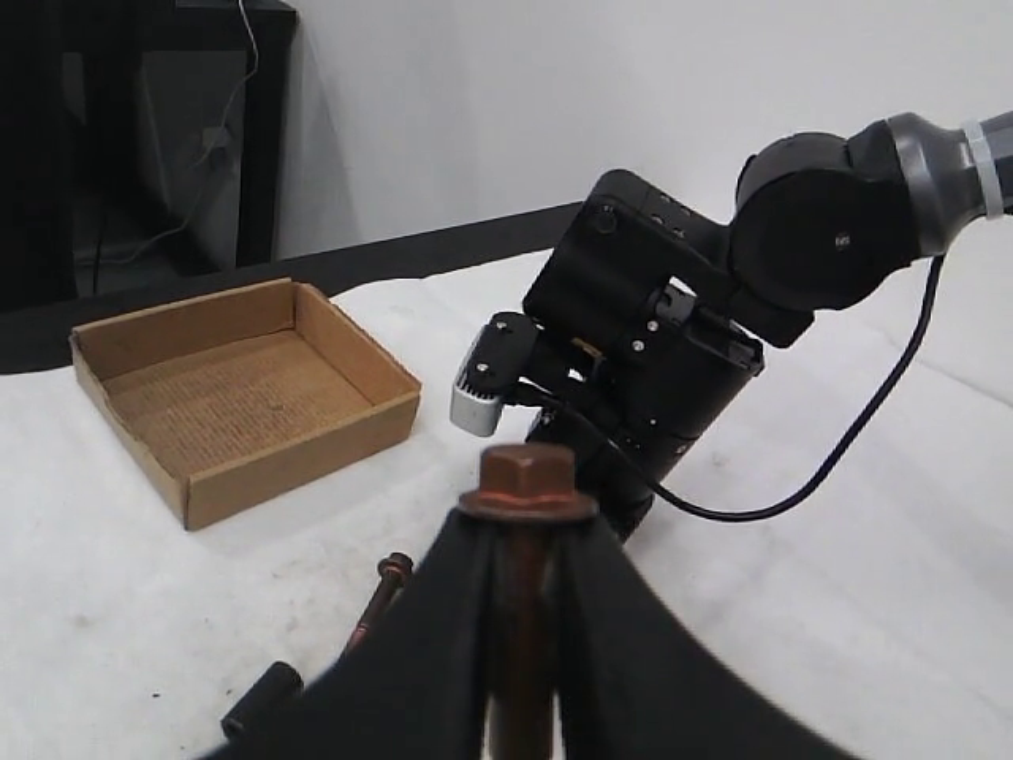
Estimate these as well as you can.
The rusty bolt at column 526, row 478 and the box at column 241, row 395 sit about 450 mm from each other.
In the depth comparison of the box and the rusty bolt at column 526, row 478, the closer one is the rusty bolt.
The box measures 167 mm across.
